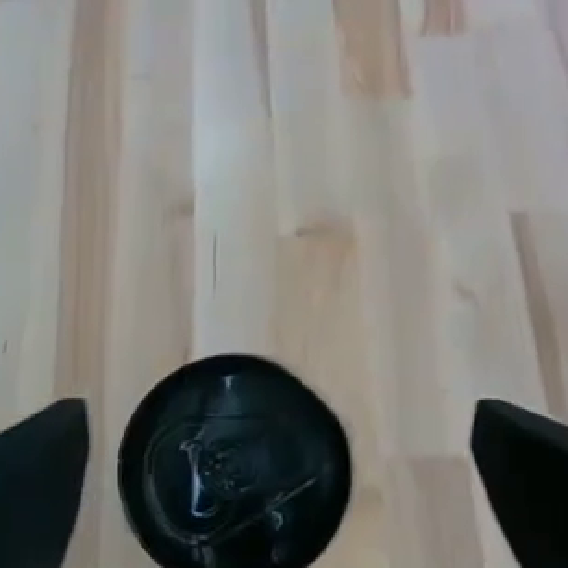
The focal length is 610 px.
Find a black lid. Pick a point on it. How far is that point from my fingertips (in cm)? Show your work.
Where the fingertips would meet: at (297, 434), depth ~ 10.9 cm
Black lid: at (232, 452), depth ~ 14.2 cm
Ahead = object depth - fingertip depth = 14.2 - 10.9 = 3.3 cm
Right of the fingertips ~ -1.2 cm
Down from the fingertips ~ 1.0 cm
Distance = sqrt(ahead**2 + right**2 + down**2) = sqrt(3.3**2 + (-1.2)**2 + 1.0**2) = 3.7 cm
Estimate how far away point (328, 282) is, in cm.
32.5
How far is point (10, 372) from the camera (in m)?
0.308
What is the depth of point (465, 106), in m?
0.365
